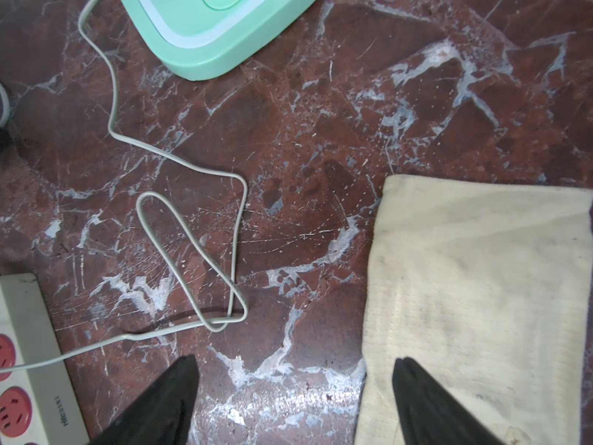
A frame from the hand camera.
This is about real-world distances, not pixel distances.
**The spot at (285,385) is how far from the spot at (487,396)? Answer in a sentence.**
The direct distance between the spot at (487,396) and the spot at (285,385) works out to 13.9 cm.

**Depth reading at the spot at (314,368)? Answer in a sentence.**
In this image, the depth of the spot at (314,368) is roughly 19.5 cm.

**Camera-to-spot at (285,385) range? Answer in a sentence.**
In this image, the depth of the spot at (285,385) is roughly 19.7 cm.

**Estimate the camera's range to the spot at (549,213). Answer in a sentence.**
Along the camera's viewing axis, the spot at (549,213) is 16.7 cm out.

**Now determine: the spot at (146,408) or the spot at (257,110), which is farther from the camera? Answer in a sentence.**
Looking at the spot at (146,408) and the spot at (257,110), the one further back is the spot at (257,110).

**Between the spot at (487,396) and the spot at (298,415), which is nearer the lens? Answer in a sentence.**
Between the spot at (298,415) and the spot at (487,396), the one more in the foreground is the spot at (487,396).

